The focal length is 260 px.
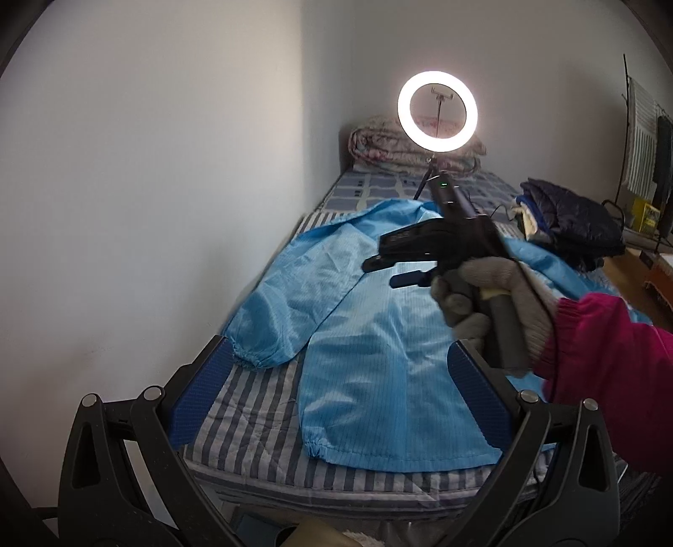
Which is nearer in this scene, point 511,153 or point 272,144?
point 272,144

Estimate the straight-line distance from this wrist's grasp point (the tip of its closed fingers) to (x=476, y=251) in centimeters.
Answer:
13.4

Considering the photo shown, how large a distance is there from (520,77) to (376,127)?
123.3 cm

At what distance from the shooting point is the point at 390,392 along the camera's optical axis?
0.957 feet

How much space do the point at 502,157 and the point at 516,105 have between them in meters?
0.435

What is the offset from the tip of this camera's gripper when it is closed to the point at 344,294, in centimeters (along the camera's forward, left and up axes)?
(33.6, -1.0, -2.1)

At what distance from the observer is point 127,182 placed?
199 mm

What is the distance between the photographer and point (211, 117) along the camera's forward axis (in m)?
0.323

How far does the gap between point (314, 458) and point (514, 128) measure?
2.059 m

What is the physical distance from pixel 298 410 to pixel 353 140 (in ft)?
4.355

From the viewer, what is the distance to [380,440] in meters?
0.241

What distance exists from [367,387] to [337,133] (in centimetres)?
121.0

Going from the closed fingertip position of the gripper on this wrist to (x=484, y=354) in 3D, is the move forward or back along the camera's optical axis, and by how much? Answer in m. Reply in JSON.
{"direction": "forward", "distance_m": 0.043}

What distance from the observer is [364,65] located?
1.342m

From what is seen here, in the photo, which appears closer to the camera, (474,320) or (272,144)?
(474,320)

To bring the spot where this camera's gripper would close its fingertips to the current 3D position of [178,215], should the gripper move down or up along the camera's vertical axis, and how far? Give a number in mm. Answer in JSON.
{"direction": "up", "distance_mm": 100}

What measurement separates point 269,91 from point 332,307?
49.9 centimetres

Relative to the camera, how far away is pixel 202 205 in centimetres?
34.9

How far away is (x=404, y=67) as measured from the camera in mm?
1306

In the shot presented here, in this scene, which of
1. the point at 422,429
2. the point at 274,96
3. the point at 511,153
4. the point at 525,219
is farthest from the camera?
the point at 511,153

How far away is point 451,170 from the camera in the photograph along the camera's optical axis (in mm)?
1254

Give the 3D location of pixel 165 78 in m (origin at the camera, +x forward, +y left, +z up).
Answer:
(0.204, 0.217, 0.233)

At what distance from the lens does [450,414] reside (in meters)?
0.267

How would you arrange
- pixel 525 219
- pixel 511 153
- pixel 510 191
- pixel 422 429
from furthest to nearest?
pixel 511 153, pixel 510 191, pixel 525 219, pixel 422 429

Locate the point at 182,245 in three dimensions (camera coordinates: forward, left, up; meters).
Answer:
(0.313, 0.217, 0.024)

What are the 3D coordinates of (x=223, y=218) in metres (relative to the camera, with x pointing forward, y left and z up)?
(0.411, 0.199, 0.078)

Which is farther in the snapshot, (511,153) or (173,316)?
(511,153)
